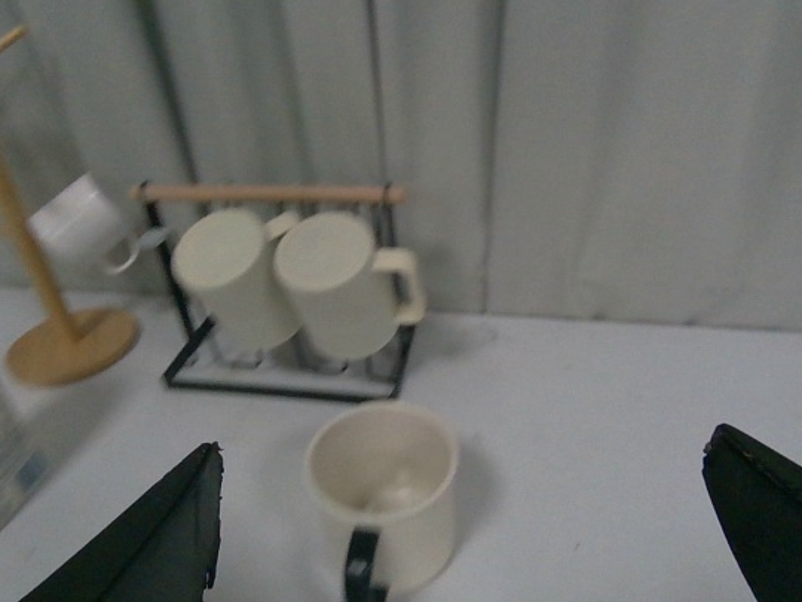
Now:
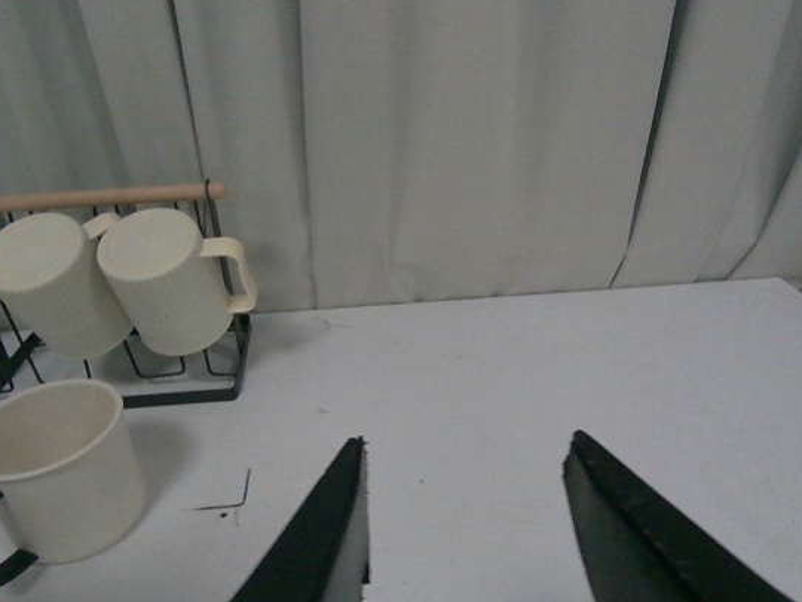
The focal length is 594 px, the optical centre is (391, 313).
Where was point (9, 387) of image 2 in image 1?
[194, 358]
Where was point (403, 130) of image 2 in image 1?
[608, 138]
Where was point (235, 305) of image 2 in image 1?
[402, 315]
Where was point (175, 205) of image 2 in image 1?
[355, 208]
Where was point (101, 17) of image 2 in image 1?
[301, 14]
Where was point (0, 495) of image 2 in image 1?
hidden
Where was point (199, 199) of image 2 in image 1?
[378, 203]
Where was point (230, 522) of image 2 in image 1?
hidden
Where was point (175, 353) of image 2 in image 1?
[340, 355]
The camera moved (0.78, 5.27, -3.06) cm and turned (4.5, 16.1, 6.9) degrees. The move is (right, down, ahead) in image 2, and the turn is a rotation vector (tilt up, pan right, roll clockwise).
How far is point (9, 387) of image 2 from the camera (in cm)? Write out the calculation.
Match in image 1: (194, 358)
Lens distortion: small
With the camera's turn undone = (194, 358) rotated by (-4.5, -16.1, -6.9) degrees = (-8, 454)
Shift in y = 454 - 387 = 67 px
Pixels from centre = 454 - 313 = 141 px
Depth = (focal length · move down - pixels from centre · move ahead) / shift = (594 · 5.27 - 141 · (-3.06)) / 67 = (3130.38 - (-431.46)) / 67 = 3561.84 / 67 = 53.2 cm
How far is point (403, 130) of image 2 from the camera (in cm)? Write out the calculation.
Match in image 1: (608, 138)
Lens distortion: small
With the camera's turn undone = (608, 138) rotated by (-4.5, -16.1, -6.9) degrees = (412, 183)
Shift in y = 183 - 130 = 53 px
Pixels from centre = 183 - 313 = -130 px
Depth = (focal length · move down - pixels from centre · move ahead) / shift = (594 · 5.27 - (-130) · (-3.06)) / 53 = (3130.38 - 397.8) / 53 = 2732.58 / 53 = 51.6 cm
